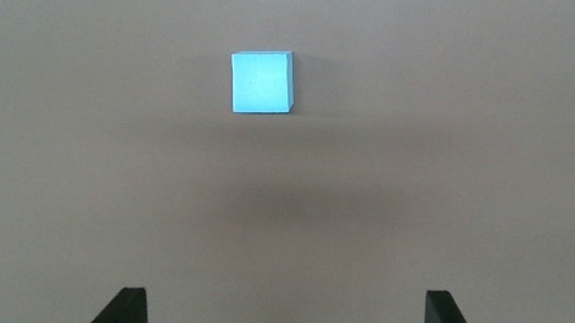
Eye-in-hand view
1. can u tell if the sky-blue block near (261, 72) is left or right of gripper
left
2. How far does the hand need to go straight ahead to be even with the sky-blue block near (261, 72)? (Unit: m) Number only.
0.340
